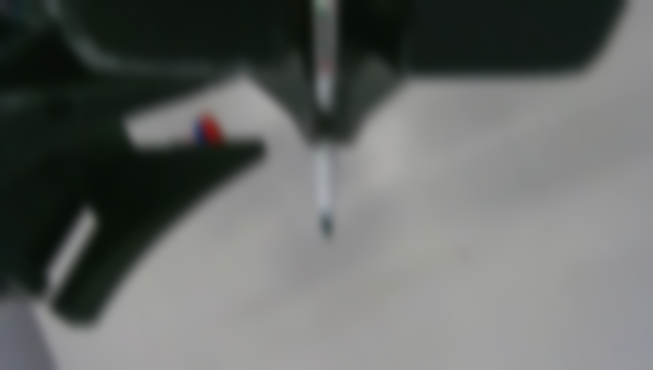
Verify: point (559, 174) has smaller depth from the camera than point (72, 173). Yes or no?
No.
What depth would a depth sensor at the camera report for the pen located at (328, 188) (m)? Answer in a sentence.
The photo places the pen located at (328, 188) at a depth of 0.130 m.
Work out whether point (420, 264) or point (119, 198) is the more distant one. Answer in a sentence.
Ranking point (420, 264) and point (119, 198) by depth, the farther comes out as point (420, 264).
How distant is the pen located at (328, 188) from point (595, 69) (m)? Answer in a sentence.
The pen located at (328, 188) lies at a distance from point (595, 69) of about 0.242 m.
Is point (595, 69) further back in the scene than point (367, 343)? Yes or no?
No.
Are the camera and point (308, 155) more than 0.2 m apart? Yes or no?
Yes.
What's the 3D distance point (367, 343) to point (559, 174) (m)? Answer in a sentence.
The estimated distance from point (559, 174) to point (367, 343) is 0.220 m.
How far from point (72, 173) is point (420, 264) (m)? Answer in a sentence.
Going straight from point (420, 264) to point (72, 173) covers 0.259 m.
